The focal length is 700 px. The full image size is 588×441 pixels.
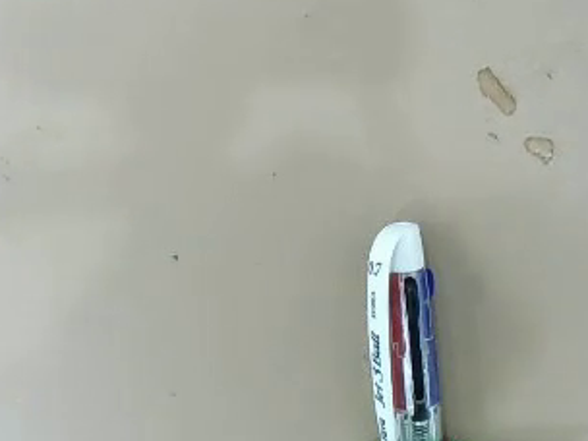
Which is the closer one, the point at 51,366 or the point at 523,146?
the point at 523,146

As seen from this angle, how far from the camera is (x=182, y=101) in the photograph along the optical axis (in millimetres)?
136

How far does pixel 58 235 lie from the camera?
145 millimetres

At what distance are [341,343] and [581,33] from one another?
0.080 metres

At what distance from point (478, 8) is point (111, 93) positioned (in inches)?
2.87

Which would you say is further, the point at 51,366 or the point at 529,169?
the point at 51,366

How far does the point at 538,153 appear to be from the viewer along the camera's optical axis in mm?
131

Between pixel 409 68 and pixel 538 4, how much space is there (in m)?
0.028

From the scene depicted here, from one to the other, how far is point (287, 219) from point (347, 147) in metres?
0.019

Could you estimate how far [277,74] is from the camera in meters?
0.133

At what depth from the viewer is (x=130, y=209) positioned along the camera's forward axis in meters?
0.142

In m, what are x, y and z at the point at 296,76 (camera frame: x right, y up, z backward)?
(0.000, 0.028, -0.132)

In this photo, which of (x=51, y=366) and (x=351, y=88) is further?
(x=51, y=366)

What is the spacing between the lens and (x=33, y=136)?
14.0 centimetres

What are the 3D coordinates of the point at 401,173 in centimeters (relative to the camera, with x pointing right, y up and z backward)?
(2.1, 0.9, -13.5)

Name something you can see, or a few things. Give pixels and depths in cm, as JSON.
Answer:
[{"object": "white pen", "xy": [403, 376], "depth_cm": 13.0}]

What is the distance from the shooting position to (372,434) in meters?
0.150

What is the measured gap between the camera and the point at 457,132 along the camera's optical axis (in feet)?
0.433
